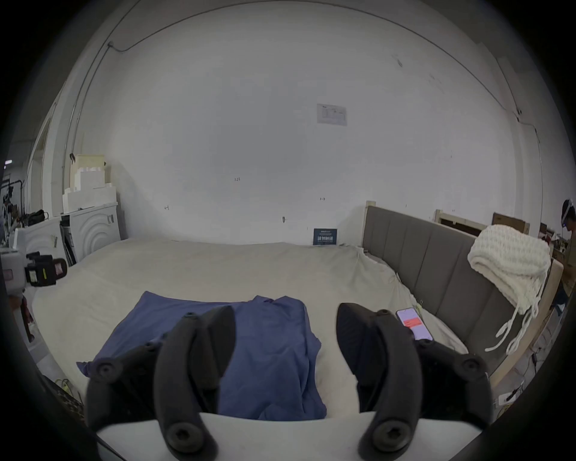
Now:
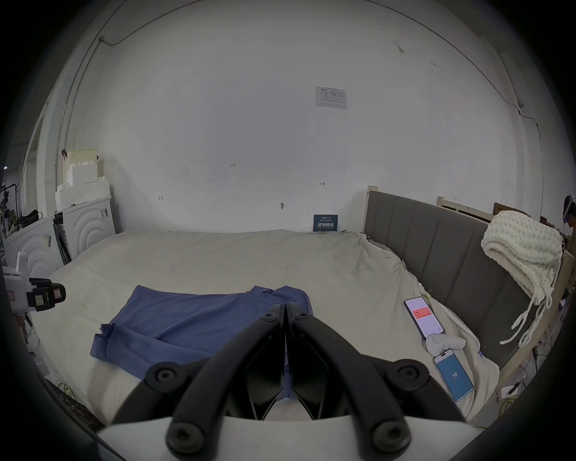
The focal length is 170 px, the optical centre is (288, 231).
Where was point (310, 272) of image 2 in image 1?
[308, 283]
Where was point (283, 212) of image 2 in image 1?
[284, 226]
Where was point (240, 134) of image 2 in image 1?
[245, 149]
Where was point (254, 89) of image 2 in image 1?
[259, 106]
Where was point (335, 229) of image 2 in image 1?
[334, 242]
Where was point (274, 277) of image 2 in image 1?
[275, 287]
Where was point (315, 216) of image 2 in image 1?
[315, 230]
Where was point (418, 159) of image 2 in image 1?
[416, 173]
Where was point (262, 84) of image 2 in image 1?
[267, 101]
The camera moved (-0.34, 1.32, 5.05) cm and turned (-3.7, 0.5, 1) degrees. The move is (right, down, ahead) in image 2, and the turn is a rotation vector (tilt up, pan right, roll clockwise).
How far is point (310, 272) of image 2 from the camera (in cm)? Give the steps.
In image 1: (308, 283)
Lens distortion: small
Corrected for the turn = (308, 283) rotated by (3.7, -0.5, -1) degrees = (307, 271)
Disparity in x = 307 - 310 = -3 px, too small to triangulate
Estimated depth ~ 65.3 cm
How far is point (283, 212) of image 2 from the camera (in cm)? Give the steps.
In image 1: (284, 226)
Lens distortion: small
Corrected for the turn = (284, 226) rotated by (3.7, -0.5, -1) degrees = (282, 215)
Disparity in y = 215 - 212 = 3 px, too small to triangulate
Estimated depth ~ 117.4 cm
